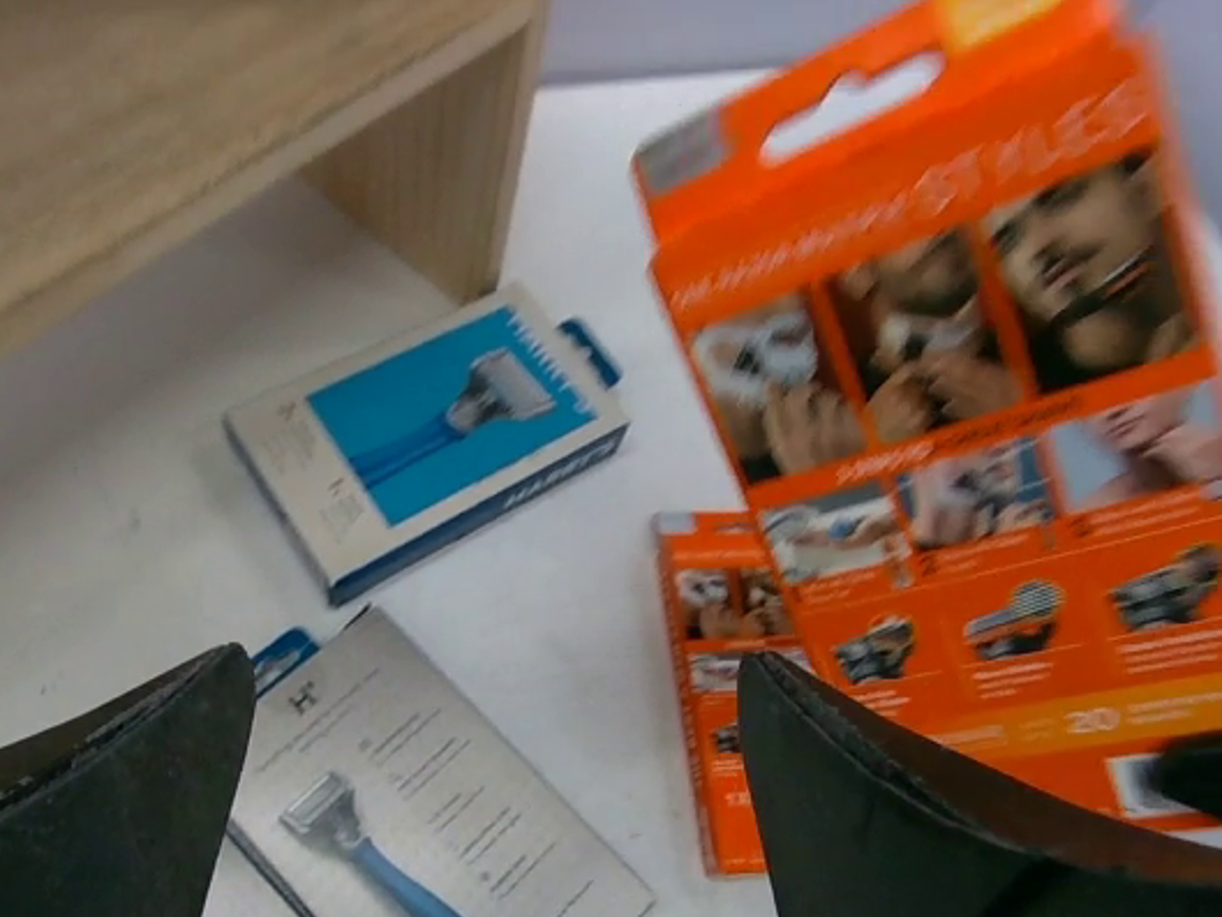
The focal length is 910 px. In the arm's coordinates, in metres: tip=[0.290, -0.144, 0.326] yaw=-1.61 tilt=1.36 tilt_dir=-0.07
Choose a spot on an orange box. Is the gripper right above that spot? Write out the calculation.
Orange box: at (941, 317)
Going straight down, the gripper lands at: (417, 881)
Error right in the image ≈ 0.087 m
Error up in the image ≈ 0.077 m
Image right, in the arm's axes = (cos(yaw), sin(yaw)) = (cos(-1.61), sin(-1.61)) = (-0.039, -0.999)
Image up, in the arm's axes = (-sin(yaw), cos(yaw)) = (0.999, -0.039)
Move = error right × image right + error up × image up = 0.087 × (-0.039, -0.999) + 0.077 × (0.999, -0.039) = (0.074, -0.090) m
Target = tip + move = (0.290, -0.144) + (0.074, -0.090) = (0.364, -0.234) m
Distance to move = √(0.074² + (-0.090)²) = 0.117 m
Lined up (within 0.02 m)? 0.117 ≥ 0.02, so no
